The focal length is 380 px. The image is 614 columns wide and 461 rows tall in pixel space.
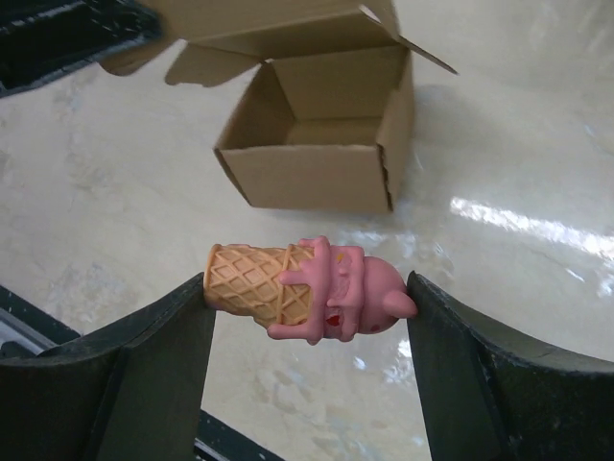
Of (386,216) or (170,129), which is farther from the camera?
(170,129)

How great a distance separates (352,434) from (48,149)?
0.484 meters

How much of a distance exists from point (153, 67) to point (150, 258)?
0.682 ft

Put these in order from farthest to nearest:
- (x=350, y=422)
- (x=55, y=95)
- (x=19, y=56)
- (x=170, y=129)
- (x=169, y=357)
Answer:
1. (x=55, y=95)
2. (x=170, y=129)
3. (x=350, y=422)
4. (x=19, y=56)
5. (x=169, y=357)

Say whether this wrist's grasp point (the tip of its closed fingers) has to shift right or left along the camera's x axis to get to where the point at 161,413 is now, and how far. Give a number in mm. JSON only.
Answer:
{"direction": "left", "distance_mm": 36}

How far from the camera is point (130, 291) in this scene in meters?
0.404

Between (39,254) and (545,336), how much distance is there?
546mm

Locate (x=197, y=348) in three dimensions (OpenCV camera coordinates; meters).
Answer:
(-0.037, 0.035, 0.117)

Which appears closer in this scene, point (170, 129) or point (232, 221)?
point (232, 221)

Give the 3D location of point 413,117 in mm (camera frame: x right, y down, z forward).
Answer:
(76, -90, 287)

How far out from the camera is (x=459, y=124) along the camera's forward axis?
0.939 ft

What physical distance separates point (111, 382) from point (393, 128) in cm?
19.5

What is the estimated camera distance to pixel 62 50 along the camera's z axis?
169mm

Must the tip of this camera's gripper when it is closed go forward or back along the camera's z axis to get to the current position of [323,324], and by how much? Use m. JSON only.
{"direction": "back", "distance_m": 0.027}

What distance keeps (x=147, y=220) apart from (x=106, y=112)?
0.145 metres

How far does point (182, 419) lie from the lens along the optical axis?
10.4 cm

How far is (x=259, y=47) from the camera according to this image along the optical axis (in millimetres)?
231

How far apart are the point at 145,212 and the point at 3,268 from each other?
25.6 cm

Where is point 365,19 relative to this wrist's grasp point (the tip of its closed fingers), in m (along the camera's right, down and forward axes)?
(0.026, -0.122, 0.031)

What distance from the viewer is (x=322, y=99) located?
0.962 feet

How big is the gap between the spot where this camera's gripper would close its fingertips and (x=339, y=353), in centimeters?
18.3

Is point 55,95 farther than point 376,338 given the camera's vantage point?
Yes

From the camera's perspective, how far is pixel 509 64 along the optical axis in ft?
0.901

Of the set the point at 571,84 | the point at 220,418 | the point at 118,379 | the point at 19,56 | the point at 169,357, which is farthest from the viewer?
the point at 220,418

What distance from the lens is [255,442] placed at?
0.338 meters

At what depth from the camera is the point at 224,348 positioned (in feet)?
1.167

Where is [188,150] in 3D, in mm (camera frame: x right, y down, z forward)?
(-129, -88, 384)
